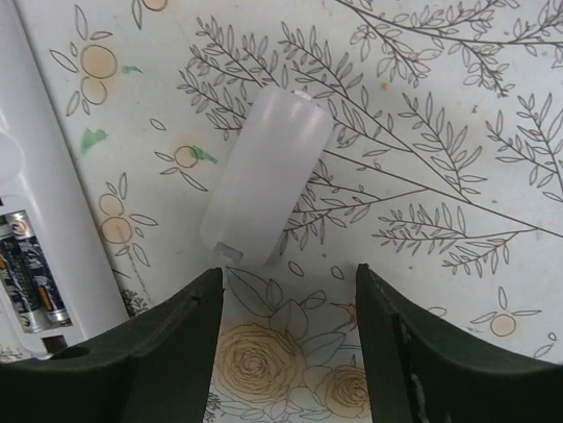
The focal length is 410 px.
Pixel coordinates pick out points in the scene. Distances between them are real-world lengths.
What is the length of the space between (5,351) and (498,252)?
212 mm

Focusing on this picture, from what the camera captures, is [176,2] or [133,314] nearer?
[176,2]

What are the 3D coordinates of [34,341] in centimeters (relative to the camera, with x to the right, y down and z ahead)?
(-9.4, 4.9, 15.4)

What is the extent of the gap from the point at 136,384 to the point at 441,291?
114 millimetres

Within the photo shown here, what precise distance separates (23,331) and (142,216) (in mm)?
63

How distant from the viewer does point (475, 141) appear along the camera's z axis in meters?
0.132

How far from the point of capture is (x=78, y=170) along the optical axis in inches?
6.09

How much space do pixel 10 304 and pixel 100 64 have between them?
0.308 feet

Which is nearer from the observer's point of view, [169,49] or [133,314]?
[169,49]

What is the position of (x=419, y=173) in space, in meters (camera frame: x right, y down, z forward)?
(0.047, -0.013, 0.137)

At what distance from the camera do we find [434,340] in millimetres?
83

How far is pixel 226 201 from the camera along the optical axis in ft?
0.489

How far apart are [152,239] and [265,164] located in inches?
2.13

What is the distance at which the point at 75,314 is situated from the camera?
0.149 meters

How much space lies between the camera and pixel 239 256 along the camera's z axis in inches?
6.02

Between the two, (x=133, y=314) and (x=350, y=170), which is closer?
(x=350, y=170)

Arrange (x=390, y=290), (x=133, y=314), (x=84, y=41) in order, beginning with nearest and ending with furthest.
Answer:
(x=390, y=290)
(x=84, y=41)
(x=133, y=314)

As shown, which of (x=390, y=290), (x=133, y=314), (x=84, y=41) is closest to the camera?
(x=390, y=290)

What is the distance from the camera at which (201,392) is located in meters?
0.116

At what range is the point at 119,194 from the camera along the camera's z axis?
155 mm

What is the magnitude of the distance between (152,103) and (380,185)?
8.4 centimetres

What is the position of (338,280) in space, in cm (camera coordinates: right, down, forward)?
(2.1, 2.6, 15.2)

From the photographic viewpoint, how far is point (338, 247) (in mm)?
148
